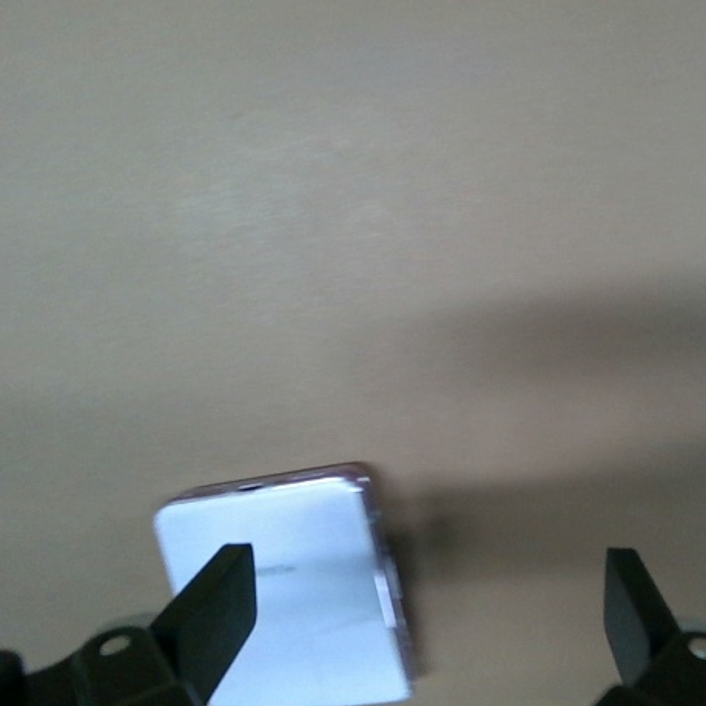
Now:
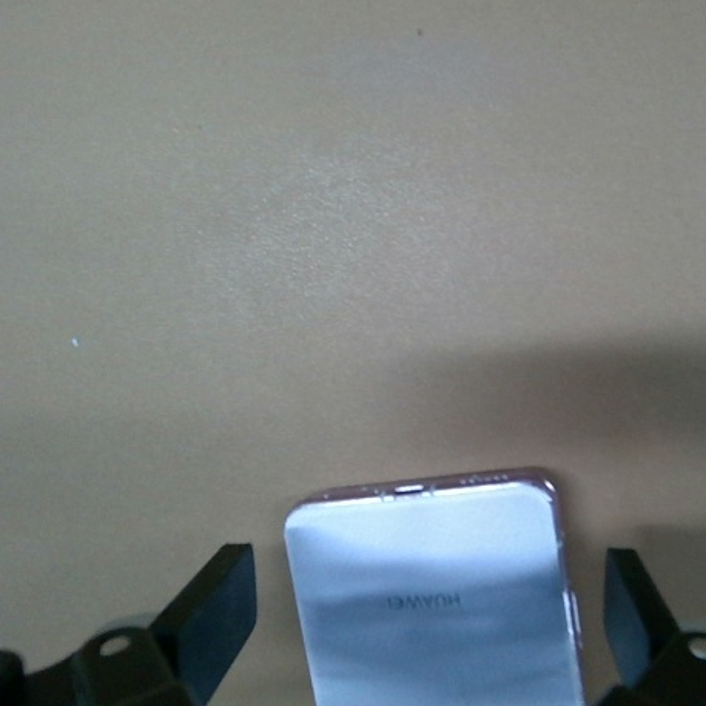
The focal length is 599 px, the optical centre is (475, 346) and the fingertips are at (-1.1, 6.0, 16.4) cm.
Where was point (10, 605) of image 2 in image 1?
out of view
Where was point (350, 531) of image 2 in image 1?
[205, 521]
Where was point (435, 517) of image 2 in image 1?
[268, 508]
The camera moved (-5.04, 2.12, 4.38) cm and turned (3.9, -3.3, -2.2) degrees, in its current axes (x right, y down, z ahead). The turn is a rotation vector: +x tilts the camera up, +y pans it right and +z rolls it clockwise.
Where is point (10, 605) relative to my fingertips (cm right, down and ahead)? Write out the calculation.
In image 1: out of view, so can't triangulate
Depth by eye ≈ 19.1 cm
Right of the camera ≈ -15.0 cm
Down from the camera ≈ 8.4 cm
From the fingertips = (right, down, depth) − fingertips = (-15.0, 8.4, 19.1) − (-1.1, 6.0, 16.4) = (-13.9, 2.4, 2.7) cm
Between the fingers? no
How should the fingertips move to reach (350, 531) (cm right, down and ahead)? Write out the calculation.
In image 1: (205, 521)
Lens distortion: small
Corrected for the turn = (205, 521) rotated by (-3.9, 3.3, 2.2) degrees = (233, 551)
Shift in x = 233 − 350 = -117 px
Pixels from centre = 233 − 475 = -242 px
Depth = (focal length × move right − pixels from centre × move ahead) / shift = (599 × (-5.04) − (-242) × 4.38) / (-117) = (-3018.96 − (-1059.96)) / (-117) = -1959 / (-117) = 16.7 cm
Right of the camera = (x − centre x) × depth / focal length = (350 − 475) × 16.7 / 599 = -3.5 cm
Down from the camera = (y − centre y) × depth / focal length = (531 − 346) × 16.7 / 599 = 5.2 cm
From the fingertips = (right, down, depth) − fingertips = (-3.5, 5.2, 16.7) − (-1.1, 6.0, 16.4) = (-2.4, -0.8, 0.3) cm
Between the fingers? maybe
